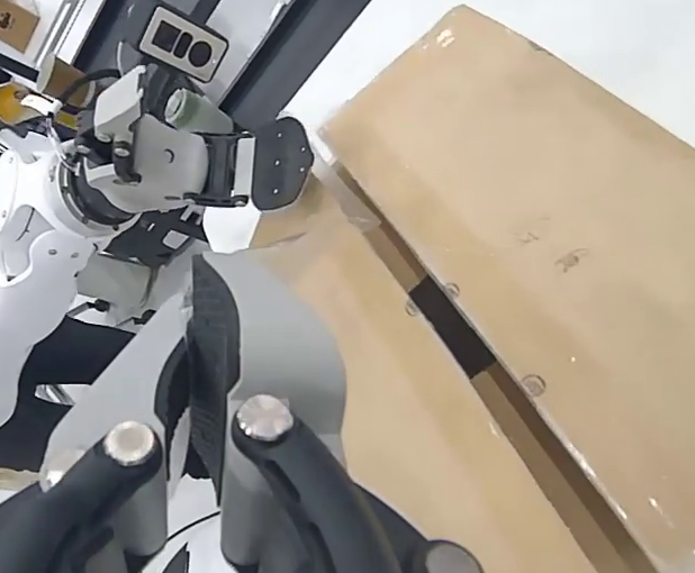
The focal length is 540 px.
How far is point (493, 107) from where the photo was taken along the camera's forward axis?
32.4 cm

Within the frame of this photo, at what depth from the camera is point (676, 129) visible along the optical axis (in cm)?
42.7

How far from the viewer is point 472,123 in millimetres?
327

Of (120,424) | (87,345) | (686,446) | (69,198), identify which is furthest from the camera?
(87,345)

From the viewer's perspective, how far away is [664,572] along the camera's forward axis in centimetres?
22.5

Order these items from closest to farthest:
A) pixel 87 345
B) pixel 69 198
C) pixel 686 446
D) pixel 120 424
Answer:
1. pixel 120 424
2. pixel 686 446
3. pixel 69 198
4. pixel 87 345

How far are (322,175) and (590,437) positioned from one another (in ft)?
0.75

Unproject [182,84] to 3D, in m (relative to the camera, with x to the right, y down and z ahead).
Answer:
(-0.121, -0.148, 0.383)

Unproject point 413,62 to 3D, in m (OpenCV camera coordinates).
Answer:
(0.042, -0.143, 0.363)

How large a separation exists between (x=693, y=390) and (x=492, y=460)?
3.66 inches

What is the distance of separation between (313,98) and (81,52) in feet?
1.82

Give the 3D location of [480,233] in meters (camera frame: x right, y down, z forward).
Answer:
(0.068, -0.026, 0.306)

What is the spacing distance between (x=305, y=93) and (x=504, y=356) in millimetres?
490

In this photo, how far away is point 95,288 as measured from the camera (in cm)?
149.8

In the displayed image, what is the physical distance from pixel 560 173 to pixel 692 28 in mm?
241

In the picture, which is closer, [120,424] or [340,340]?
[120,424]

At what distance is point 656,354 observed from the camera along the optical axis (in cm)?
25.2

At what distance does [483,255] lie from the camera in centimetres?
30.2

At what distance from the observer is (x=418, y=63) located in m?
0.36

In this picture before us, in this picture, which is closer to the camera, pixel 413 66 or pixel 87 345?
pixel 413 66

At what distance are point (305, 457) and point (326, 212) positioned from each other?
1.012 feet

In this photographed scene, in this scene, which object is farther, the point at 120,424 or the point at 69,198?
the point at 69,198

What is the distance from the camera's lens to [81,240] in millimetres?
405
